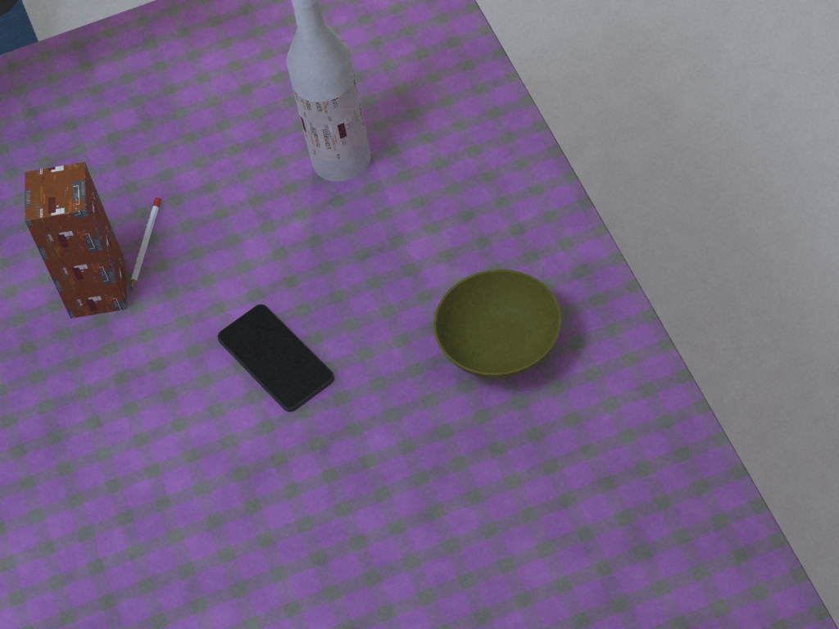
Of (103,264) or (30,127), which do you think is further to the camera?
(30,127)

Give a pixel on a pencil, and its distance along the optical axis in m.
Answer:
[145, 242], 2.295 m

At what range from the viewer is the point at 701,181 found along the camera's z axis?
132.89 inches

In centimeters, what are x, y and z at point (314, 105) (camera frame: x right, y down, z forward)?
(-12.5, -24.9, 221.1)

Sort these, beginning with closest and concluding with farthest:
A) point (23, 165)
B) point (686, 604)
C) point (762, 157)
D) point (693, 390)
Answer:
1. point (686, 604)
2. point (693, 390)
3. point (23, 165)
4. point (762, 157)

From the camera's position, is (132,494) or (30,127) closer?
(132,494)

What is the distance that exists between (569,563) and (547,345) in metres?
0.269

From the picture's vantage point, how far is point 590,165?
11.242 feet

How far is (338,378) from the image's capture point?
7.073 ft

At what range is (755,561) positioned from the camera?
196.3 cm

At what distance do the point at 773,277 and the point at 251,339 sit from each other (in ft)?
4.360

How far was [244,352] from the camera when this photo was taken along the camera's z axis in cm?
218.2

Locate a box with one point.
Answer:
(75,239)

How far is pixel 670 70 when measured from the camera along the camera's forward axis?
11.601ft

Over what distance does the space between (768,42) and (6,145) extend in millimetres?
1675

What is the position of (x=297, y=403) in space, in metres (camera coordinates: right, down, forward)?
(-0.140, 0.102, 2.133)

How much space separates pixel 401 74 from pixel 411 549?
694 mm

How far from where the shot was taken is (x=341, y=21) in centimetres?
248.5

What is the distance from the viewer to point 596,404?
209.6 cm
